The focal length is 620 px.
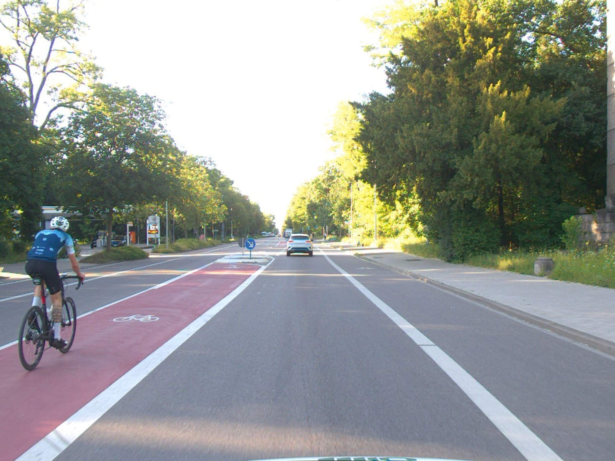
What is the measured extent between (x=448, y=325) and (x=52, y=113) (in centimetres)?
4501

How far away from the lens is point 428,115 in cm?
2688

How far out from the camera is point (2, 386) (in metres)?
6.30

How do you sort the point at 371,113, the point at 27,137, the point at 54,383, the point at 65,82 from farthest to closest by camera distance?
1. the point at 65,82
2. the point at 27,137
3. the point at 371,113
4. the point at 54,383

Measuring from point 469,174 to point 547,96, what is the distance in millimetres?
6684

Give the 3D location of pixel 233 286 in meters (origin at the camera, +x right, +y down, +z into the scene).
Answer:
(-2.14, 1.53, 18.04)

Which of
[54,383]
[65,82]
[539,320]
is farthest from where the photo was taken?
[65,82]

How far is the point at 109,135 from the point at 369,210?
4027 cm

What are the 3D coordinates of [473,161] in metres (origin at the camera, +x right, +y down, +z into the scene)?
(6.28, -2.48, 23.20)

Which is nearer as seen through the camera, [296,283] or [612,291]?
[612,291]

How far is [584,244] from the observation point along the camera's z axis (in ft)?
70.3

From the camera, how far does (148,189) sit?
136 feet

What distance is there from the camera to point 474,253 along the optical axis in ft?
87.7

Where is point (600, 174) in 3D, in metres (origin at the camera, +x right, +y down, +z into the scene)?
(13.31, -2.41, 27.66)

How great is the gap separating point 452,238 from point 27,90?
110 ft

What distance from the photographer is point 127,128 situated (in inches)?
1558

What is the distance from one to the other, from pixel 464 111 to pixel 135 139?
923 inches

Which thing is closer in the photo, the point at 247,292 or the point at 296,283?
the point at 247,292

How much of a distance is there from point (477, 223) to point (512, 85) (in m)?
6.02

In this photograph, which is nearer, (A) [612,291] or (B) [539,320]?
(B) [539,320]

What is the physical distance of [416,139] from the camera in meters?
23.7

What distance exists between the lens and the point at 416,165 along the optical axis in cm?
2551

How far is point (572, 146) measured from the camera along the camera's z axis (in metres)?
28.3
